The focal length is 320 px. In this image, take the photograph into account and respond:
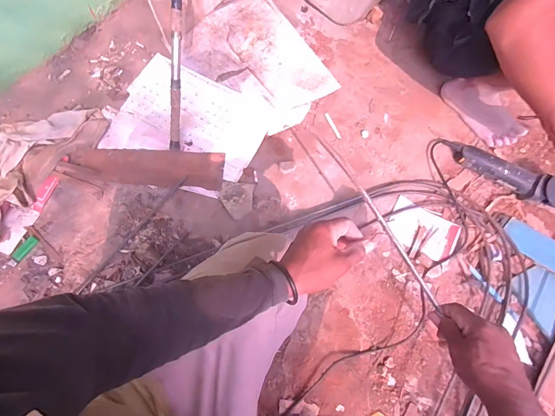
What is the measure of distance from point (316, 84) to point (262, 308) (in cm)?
75.1

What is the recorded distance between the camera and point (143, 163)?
797 millimetres

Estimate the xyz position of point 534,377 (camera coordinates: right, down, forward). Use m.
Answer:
(0.557, 0.370, 0.765)

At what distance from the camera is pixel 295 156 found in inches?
34.07

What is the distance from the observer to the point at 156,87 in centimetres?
87.7

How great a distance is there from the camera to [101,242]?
28.97 inches

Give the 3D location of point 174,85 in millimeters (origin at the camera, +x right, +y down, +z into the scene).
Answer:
(-251, -296, 747)

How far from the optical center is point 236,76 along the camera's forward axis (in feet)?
2.98

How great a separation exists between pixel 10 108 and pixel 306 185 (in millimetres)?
828

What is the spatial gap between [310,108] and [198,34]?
0.41m

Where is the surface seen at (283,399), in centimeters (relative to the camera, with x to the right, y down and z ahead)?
(1.1, 41.2, 69.2)

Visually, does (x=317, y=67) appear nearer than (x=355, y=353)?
No

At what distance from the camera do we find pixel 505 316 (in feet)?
2.60

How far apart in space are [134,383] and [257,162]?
0.59m

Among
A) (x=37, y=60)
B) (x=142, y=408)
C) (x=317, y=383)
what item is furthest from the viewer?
(x=37, y=60)

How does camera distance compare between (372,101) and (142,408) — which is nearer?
(142,408)

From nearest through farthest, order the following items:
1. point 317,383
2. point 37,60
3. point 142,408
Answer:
1. point 142,408
2. point 317,383
3. point 37,60

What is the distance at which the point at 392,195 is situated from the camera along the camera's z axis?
85.5 cm

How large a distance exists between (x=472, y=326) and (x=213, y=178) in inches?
24.01

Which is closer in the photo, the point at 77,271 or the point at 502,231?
the point at 77,271

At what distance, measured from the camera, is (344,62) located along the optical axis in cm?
96.7

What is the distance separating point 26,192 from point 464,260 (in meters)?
1.07

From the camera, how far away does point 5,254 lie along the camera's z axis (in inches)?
27.09
